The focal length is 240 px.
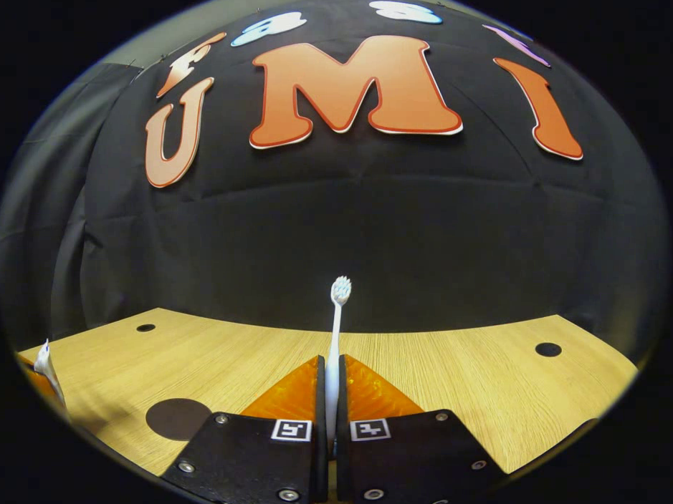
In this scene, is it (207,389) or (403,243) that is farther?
(403,243)

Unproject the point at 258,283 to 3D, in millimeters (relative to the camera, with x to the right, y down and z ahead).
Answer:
(-155, 69, 432)

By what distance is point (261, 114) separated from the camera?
0.327 meters

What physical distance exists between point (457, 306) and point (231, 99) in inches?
24.75

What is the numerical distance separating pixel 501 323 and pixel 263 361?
1.504 ft

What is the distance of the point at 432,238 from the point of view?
1.104 feet

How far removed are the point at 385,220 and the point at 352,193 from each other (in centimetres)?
6.9

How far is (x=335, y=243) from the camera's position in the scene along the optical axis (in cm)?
37.4

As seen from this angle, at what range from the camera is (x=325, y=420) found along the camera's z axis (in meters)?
0.067

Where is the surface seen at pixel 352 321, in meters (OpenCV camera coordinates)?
(0.031, 0.147, 0.414)

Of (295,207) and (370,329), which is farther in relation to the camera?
(370,329)

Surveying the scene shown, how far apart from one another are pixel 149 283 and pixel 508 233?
0.807 m

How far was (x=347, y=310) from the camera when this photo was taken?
40.9 centimetres

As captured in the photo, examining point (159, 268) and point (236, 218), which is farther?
point (159, 268)

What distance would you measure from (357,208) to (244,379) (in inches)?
13.40

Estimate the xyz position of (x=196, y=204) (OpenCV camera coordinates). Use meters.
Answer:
(-0.292, -0.118, 0.409)

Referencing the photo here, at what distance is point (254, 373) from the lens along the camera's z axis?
0.286 meters

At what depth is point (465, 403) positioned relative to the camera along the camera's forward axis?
0.179 meters

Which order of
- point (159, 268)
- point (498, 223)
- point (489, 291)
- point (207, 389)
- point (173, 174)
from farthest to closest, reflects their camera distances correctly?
point (159, 268), point (173, 174), point (489, 291), point (498, 223), point (207, 389)

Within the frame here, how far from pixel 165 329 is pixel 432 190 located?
0.643 m

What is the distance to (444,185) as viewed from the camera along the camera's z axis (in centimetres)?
30.7

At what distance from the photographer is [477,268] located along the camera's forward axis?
0.332 meters

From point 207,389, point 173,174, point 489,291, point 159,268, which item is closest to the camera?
point 207,389
